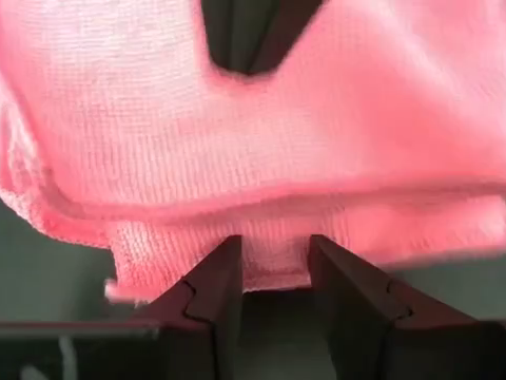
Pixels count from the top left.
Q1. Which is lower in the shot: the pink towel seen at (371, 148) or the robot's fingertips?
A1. The robot's fingertips

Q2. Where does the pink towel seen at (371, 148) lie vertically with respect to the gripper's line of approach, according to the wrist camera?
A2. Up: 31 millimetres

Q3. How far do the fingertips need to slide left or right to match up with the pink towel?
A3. Right: 32 millimetres

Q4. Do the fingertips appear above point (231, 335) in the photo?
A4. Yes

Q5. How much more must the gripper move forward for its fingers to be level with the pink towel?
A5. 15 millimetres

